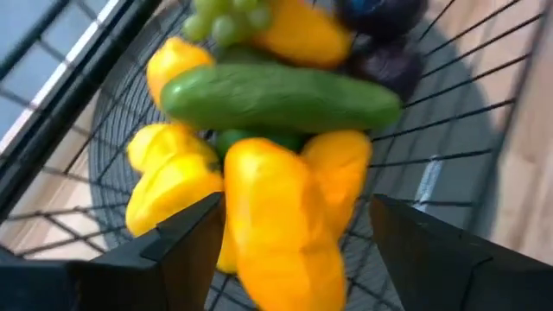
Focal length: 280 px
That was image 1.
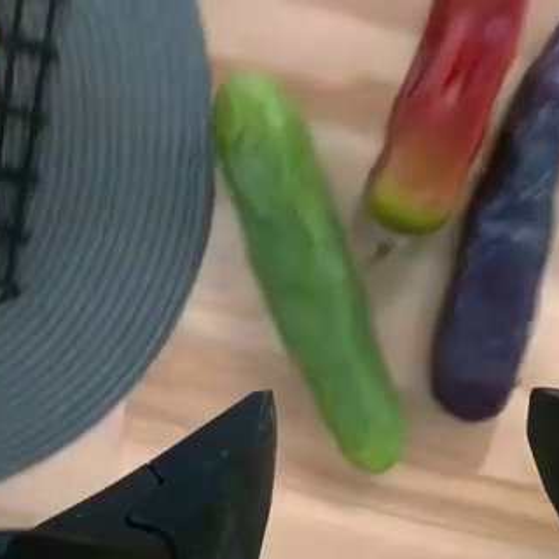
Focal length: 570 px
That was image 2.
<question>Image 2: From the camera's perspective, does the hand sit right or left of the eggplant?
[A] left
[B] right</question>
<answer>A</answer>
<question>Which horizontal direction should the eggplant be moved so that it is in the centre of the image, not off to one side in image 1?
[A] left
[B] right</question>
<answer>A</answer>
